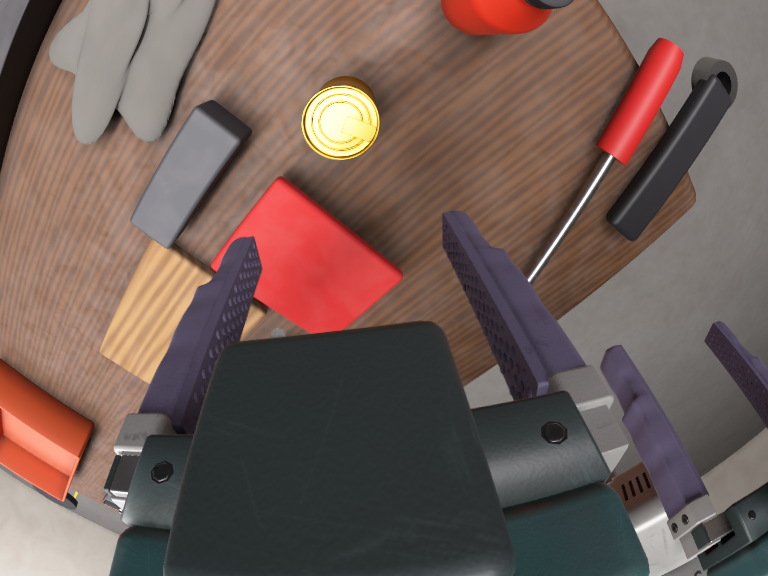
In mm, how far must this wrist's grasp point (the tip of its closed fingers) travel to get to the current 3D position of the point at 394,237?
296

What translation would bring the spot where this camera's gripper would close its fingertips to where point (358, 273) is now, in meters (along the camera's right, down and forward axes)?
(-0.014, 0.004, 0.267)

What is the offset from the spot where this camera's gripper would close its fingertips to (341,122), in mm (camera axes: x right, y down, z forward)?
(-19, -110, 121)

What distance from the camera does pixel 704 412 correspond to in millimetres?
2572

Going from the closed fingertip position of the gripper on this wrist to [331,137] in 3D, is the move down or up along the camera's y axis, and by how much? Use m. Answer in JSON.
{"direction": "up", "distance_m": 0.100}

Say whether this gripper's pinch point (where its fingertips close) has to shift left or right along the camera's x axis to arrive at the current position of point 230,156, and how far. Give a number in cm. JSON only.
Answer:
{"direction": "left", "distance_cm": 13.3}

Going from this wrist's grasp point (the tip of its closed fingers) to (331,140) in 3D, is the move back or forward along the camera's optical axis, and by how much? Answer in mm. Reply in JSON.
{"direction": "forward", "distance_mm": 129}

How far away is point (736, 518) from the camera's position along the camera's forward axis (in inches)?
3.55

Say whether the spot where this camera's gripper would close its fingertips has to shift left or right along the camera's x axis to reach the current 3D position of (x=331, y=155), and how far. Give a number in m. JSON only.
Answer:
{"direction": "left", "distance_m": 0.028}

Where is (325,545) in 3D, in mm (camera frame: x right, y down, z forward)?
(-5, 21, 27)

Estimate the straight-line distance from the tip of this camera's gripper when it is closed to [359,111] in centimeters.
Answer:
16.5

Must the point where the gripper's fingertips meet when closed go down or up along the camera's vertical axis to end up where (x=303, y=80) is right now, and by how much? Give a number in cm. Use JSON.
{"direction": "up", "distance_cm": 18.7}

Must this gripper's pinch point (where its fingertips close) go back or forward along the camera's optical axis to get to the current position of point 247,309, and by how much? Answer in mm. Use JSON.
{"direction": "back", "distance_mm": 27}

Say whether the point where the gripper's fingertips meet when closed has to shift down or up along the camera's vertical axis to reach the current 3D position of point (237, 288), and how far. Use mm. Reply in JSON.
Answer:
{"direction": "down", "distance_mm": 21}

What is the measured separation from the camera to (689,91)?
1.099 metres

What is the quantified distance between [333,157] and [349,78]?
0.099 m

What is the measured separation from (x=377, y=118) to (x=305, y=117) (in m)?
0.057

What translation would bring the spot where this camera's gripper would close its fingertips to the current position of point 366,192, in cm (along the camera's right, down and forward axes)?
(-0.5, -8.5, 25.7)

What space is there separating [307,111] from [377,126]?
0.185ft

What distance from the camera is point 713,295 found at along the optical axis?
68.61 inches
